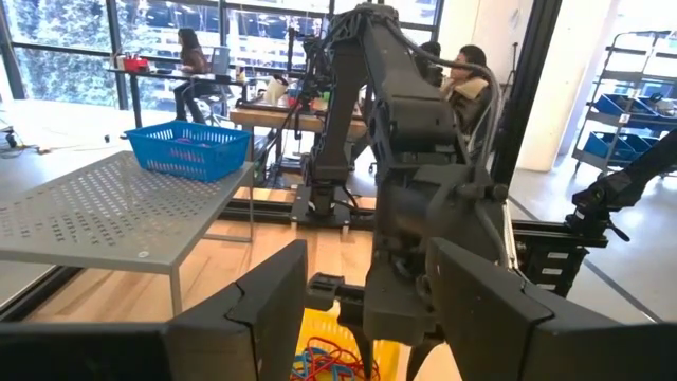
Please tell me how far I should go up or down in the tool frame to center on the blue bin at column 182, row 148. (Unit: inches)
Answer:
Move the gripper 1.8 in down.
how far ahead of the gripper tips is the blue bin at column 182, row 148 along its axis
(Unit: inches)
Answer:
14.3 in from the fingertips.
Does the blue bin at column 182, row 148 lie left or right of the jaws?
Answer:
Should be left.
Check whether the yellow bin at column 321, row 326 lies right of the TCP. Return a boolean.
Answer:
false
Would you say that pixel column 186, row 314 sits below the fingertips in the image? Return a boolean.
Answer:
True.
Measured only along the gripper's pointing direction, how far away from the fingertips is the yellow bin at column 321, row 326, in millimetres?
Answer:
Roughly 261 mm ahead of the tips.
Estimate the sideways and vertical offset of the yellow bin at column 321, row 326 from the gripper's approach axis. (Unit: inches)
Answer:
Go 1.4 in left and 10.1 in down.
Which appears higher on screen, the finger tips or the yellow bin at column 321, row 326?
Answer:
In the photo, the finger tips appear higher than the yellow bin at column 321, row 326.
